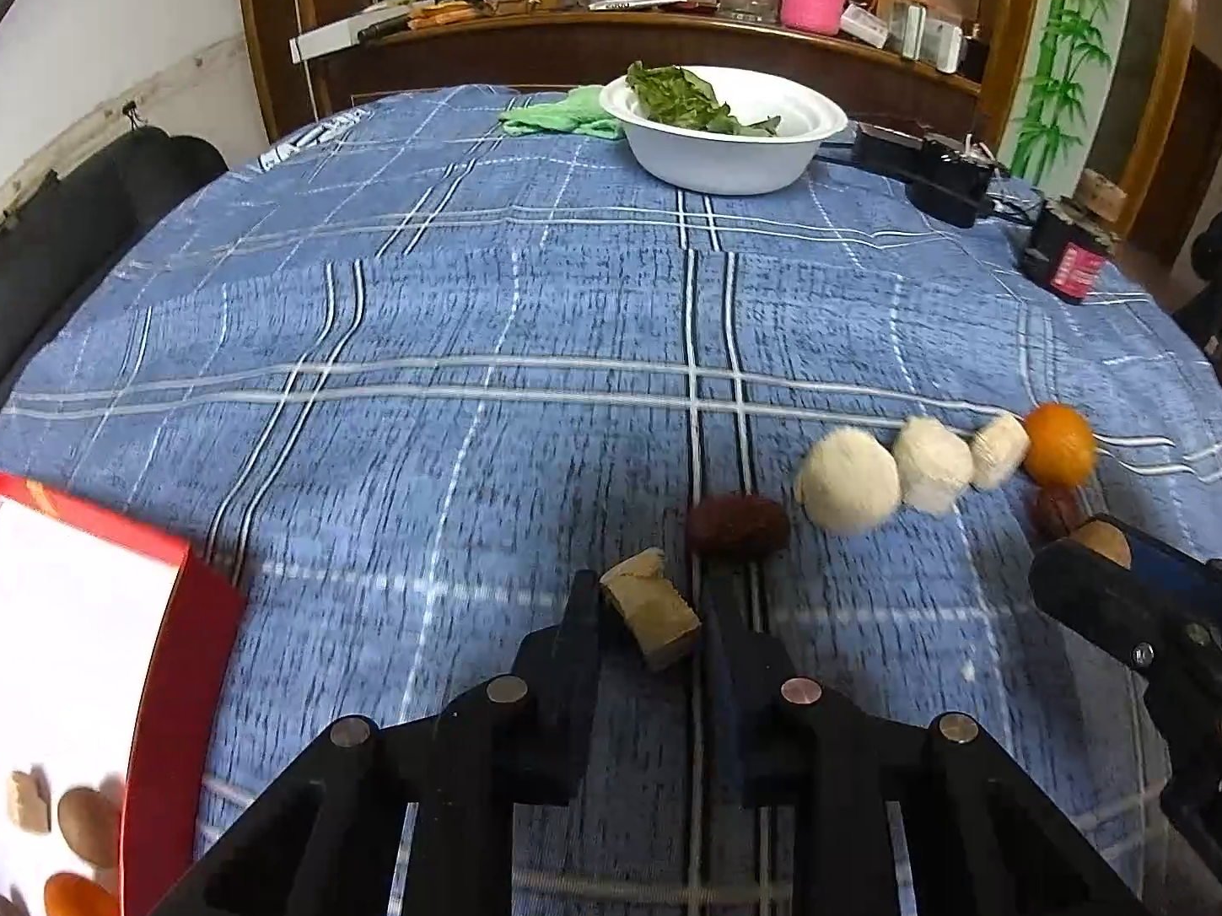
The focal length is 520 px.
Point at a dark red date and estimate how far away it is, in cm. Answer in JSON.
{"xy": [737, 525], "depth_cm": 12.6}
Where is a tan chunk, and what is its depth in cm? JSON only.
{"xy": [651, 608], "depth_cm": 10.6}
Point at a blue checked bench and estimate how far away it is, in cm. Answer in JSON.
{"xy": [470, 300], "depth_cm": 19.7}
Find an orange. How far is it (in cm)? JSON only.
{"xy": [1057, 444], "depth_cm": 13.4}
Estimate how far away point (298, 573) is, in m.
0.123
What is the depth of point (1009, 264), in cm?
26.3
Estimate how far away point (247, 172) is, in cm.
33.6
